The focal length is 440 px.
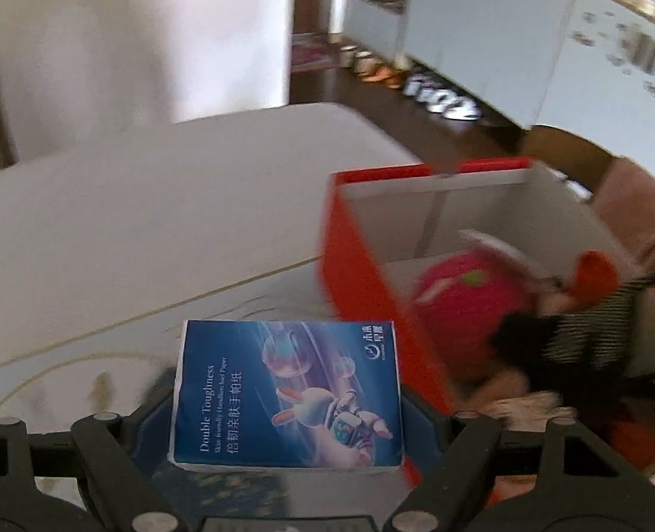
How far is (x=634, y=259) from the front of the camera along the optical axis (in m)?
0.56

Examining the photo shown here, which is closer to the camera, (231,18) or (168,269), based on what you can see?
(168,269)

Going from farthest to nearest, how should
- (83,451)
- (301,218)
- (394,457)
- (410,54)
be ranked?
(410,54), (301,218), (394,457), (83,451)

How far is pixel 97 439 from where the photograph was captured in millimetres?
79

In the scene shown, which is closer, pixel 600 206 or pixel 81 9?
pixel 600 206

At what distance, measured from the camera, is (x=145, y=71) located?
1.07 metres

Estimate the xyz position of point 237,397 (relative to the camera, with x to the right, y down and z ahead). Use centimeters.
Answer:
(-2.6, 3.9, 12.6)

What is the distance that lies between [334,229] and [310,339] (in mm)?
188

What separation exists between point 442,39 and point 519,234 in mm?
2140

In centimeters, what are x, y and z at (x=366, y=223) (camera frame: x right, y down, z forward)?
(3.1, -3.4, 35.2)

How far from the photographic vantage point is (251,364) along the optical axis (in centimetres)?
13.2

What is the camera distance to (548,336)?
253 millimetres

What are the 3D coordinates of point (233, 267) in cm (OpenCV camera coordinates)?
(-8.3, 0.1, 38.5)

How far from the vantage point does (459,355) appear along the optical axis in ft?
0.94

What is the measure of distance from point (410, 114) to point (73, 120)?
67.73 inches

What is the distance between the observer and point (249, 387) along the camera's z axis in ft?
0.42

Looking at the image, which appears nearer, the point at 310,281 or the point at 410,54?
the point at 310,281

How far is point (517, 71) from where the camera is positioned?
1815mm

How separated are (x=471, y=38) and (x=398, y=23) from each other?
1.853ft

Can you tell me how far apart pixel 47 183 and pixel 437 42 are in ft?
7.46

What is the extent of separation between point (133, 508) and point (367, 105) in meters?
2.40

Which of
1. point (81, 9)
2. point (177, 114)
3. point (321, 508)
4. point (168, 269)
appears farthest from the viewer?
point (177, 114)

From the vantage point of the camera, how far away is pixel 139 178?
1.494 ft
